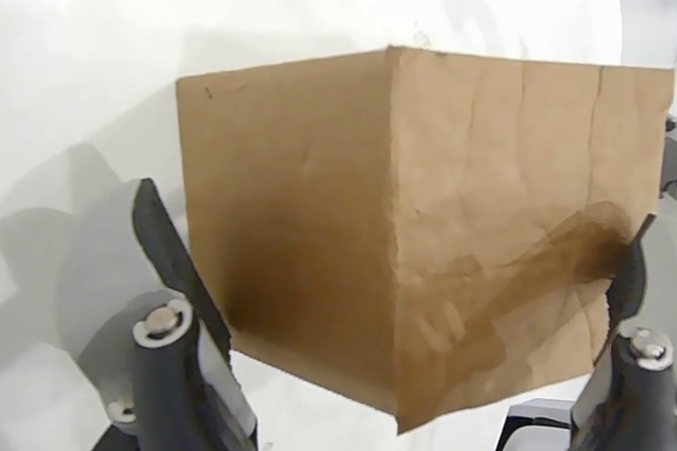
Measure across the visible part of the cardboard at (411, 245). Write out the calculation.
Real size: about 7.6 cm
Endpoints: (397, 418), (428, 51)
Size in the image = sqrt((428 - 397)^2 + (418 - 51)^2) = 368 px
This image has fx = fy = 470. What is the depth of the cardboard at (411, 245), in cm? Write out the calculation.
Distance from the camera = focal length * real size / size in the image = 470 * 7.6 / 368 = 9.7 cm
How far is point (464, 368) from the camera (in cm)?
10.9
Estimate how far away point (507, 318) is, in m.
0.114
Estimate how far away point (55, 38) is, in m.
0.106
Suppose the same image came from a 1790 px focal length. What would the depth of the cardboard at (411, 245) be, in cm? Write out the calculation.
Distance from the camera = focal length * real size / size in the image = 1790 * 7.6 / 368 = 37.0 cm
